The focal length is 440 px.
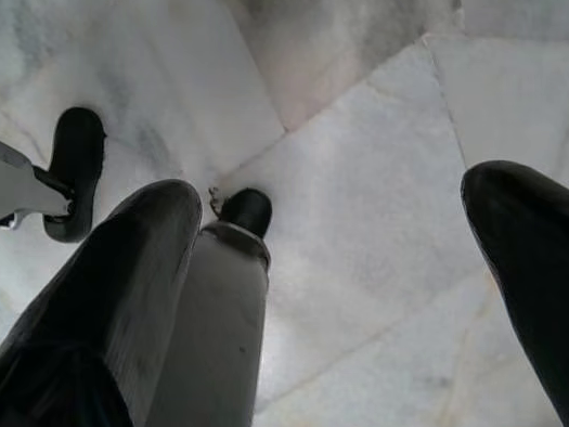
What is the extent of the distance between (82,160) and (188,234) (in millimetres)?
538

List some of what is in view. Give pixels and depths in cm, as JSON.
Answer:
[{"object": "marble floor", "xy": [362, 131], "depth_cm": 59.7}]

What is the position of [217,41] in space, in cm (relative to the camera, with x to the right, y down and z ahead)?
(-9.0, -22.9, 56.8)

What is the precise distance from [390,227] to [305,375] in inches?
10.25

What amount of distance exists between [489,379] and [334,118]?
464 mm

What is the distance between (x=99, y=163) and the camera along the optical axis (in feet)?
1.930

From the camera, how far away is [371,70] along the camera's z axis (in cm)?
58.0

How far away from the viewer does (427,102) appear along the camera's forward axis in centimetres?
59.0

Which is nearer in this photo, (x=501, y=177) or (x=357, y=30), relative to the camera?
(x=501, y=177)

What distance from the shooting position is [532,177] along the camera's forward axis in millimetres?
86

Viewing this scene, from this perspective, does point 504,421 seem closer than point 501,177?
No

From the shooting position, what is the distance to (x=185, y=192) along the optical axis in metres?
0.103

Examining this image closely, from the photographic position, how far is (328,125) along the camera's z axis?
595 millimetres

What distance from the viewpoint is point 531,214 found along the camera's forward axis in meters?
0.080

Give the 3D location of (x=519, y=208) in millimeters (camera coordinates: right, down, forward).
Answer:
(44, -1, 82)

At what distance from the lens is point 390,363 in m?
0.678

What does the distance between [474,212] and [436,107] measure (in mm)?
541
